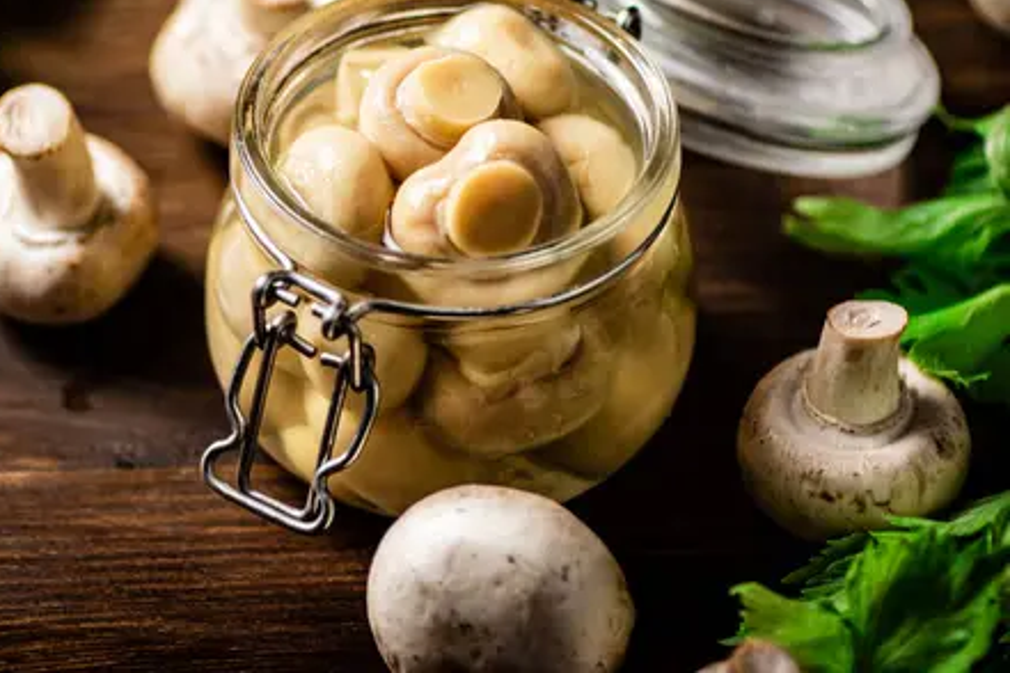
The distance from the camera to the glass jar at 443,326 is 478 millimetres.
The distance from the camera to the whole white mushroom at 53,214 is 551 millimetres.
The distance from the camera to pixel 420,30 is 527 millimetres.
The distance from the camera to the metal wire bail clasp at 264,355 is 484 millimetres.
